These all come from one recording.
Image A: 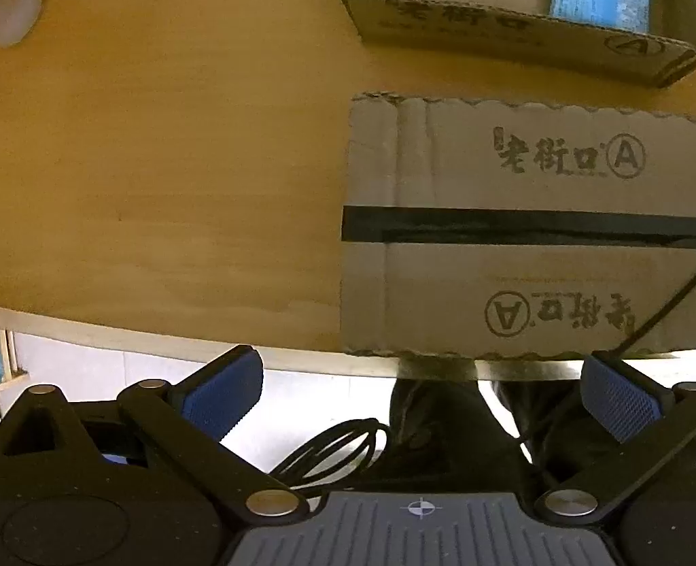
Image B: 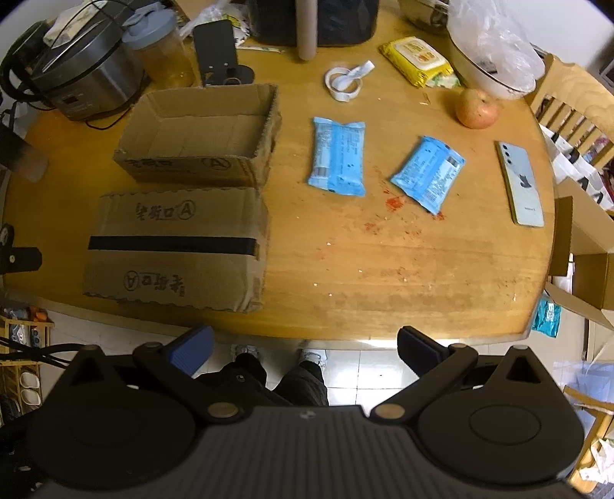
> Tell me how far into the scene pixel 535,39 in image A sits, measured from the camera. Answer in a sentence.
Pixel 535,39 in image A appears at a camera distance of 25.6 cm.
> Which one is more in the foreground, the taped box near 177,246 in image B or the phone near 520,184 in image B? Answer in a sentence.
Comparing the taped box near 177,246 in image B with the phone near 520,184 in image B, the nearer to the camera is the taped box.
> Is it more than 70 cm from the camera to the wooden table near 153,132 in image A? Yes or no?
no
